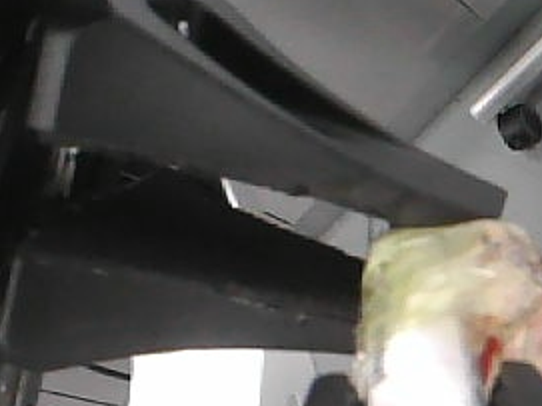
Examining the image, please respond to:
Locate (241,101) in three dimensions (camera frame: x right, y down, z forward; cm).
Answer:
(-0.5, -1.6, 15.7)

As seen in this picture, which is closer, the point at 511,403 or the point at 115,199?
the point at 511,403

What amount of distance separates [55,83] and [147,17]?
0.017 metres

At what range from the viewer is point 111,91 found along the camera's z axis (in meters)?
0.157

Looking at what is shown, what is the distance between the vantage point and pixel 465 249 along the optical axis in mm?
134

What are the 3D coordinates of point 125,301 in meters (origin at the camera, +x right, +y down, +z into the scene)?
(-0.025, 0.017, 0.180)

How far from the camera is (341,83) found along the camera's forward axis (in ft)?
4.290

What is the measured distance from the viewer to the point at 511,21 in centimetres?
130.0

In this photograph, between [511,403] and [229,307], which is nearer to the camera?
[511,403]

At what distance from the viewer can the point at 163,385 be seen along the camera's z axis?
0.532 m

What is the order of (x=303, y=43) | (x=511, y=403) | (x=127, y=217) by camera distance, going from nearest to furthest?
(x=511, y=403) → (x=127, y=217) → (x=303, y=43)

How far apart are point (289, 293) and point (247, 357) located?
0.320 meters

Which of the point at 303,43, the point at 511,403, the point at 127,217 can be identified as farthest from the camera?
the point at 303,43

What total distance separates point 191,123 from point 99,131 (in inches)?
0.56

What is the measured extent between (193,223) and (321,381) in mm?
72

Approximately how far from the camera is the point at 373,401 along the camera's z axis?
10.1 centimetres

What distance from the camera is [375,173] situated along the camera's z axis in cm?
15.6

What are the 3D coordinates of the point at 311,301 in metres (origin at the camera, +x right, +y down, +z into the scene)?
(0.008, 0.018, 0.186)

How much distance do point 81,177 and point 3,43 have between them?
3.0 centimetres

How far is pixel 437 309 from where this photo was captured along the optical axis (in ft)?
0.391

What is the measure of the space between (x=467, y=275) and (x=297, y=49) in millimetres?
1135

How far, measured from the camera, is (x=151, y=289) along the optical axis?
0.583ft

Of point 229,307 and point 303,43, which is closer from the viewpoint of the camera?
point 229,307
